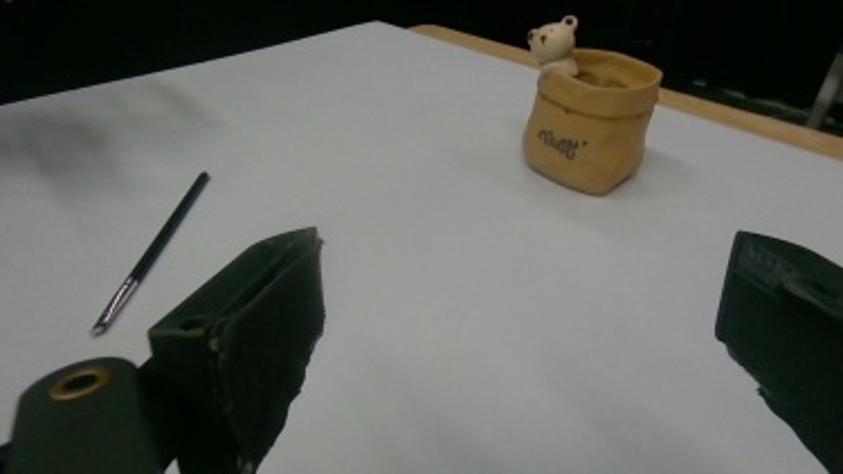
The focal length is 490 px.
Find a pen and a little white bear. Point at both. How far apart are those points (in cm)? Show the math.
Pen: pixel (158, 243), depth: about 28.8 cm
Little white bear: pixel (554, 37), depth: about 30.1 cm
Difference across the image: about 26.9 cm
Depth difference = 30.1 - 28.8 = 1.3 cm
Distance = sqrt(difference across the image^2 + depth difference^2) = sqrt(26.9^2 + 1.3^2) = 26.9 cm
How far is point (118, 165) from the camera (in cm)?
36.6
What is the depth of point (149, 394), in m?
0.061
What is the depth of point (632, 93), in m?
0.291
